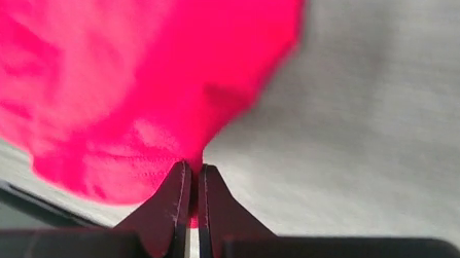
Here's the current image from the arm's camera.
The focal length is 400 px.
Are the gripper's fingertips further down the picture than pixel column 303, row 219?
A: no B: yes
A: no
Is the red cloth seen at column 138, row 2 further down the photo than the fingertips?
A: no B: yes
A: no
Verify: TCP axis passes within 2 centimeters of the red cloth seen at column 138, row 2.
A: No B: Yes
A: No
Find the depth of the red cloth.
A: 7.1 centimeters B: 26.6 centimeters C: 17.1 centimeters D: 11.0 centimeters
C: 17.1 centimeters
